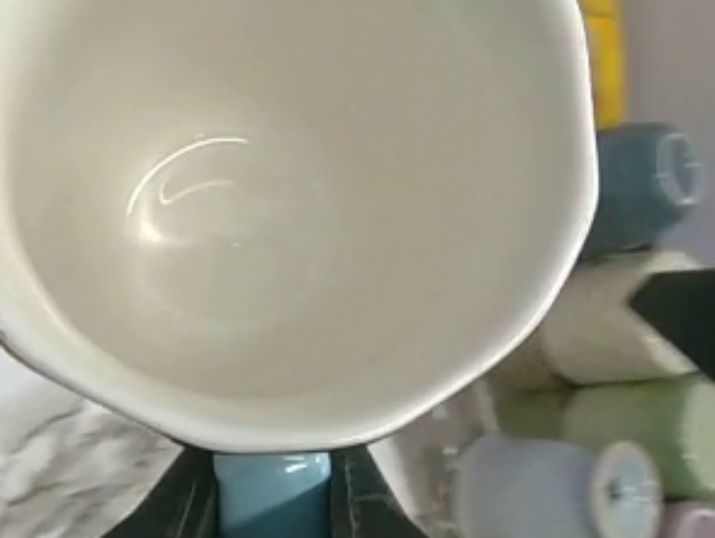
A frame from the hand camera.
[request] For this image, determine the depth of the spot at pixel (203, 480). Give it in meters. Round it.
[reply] 0.12 m.
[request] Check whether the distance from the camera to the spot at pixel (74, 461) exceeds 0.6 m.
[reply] No.
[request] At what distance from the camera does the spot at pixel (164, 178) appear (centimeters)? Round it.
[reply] 15 cm.
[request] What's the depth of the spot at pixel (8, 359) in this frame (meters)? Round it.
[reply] 0.41 m.
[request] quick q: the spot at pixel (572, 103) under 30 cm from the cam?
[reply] Yes.
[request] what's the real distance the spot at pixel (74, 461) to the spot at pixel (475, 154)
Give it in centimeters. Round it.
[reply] 33 cm.
